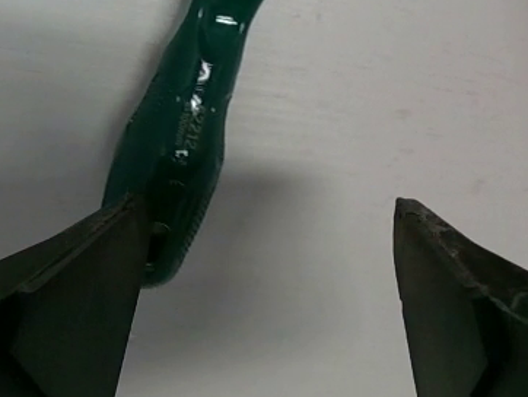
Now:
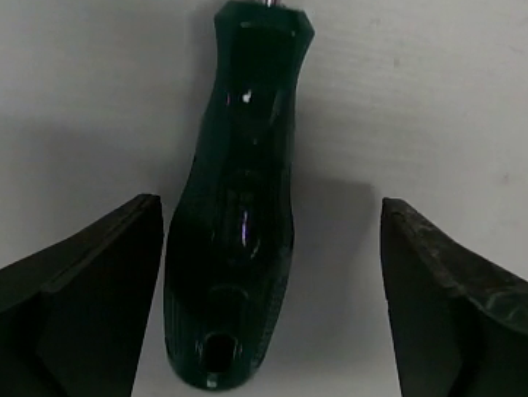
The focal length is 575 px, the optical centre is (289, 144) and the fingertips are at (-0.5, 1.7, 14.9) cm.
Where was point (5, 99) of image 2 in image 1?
out of view
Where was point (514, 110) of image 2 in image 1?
[405, 57]
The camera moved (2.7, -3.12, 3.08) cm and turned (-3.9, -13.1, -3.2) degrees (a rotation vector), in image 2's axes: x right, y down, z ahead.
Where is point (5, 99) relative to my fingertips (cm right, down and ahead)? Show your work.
Same point in image 1: out of view, so can't triangulate
Depth ≈ 14.1 cm
Right of the camera = (x − centre x) × depth ÷ focal length = (5 − 289) × 14.1 ÷ 575 = -7.0 cm
Down from the camera = (y − centre y) × depth ÷ focal length = (99 − 144) × 14.1 ÷ 575 = -1.1 cm
From the fingertips = (right, down, depth) − fingertips = (-7.0, -1.1, 14.1) − (-0.5, 1.7, 14.9) = (-6.5, -2.8, -0.8) cm
Would closing now pinch that exact spot? no
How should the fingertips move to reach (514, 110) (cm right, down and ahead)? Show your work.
Same point in image 1: (405, 57)
Lens distortion: small
With the camera's turn undone = (405, 57) rotated by (3.9, 13.1, 3.2) degrees = (560, 19)
Parallax in y = 19 − 110 = -91 px
Pixels from centre = 19 − 144 = -125 px
Depth = (focal length × move down − pixels from centre × move ahead) ÷ parallax = (575 × (-3.12) − (-125) × 3.08) ÷ (-91) = (-1794 − (-385)) ÷ (-91) = -1409 ÷ (-91) = 15.5 cm
Right of the camera = (x − centre x) × depth ÷ focal length = (514 − 289) × 15.5 ÷ 575 = 6.1 cm
Down from the camera = (y − centre y) × depth ÷ focal length = (110 − 144) × 15.5 ÷ 575 = -0.9 cm
From the fingertips = (right, down, depth) − fingertips = (6.1, -0.9, 15.5) − (-0.5, 1.7, 14.9) = (6.6, -2.6, 0.6) cm
Would closing now pinch that exact spot? no
